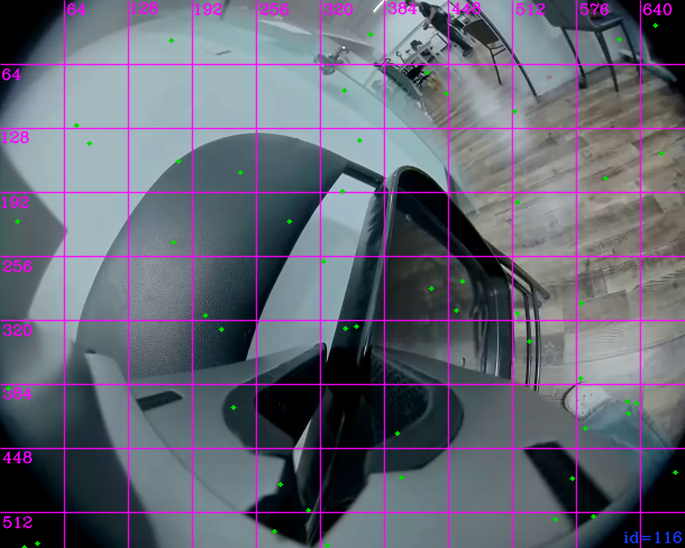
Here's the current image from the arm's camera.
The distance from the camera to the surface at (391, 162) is 58 cm.
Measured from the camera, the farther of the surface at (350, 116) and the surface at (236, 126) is the surface at (350, 116).
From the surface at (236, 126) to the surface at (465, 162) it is 141 cm.
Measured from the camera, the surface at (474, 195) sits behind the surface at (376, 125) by 21 cm.
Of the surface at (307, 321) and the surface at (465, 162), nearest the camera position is the surface at (307, 321).
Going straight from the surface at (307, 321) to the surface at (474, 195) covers 115 cm.
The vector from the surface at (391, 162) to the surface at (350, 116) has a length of 25 cm.
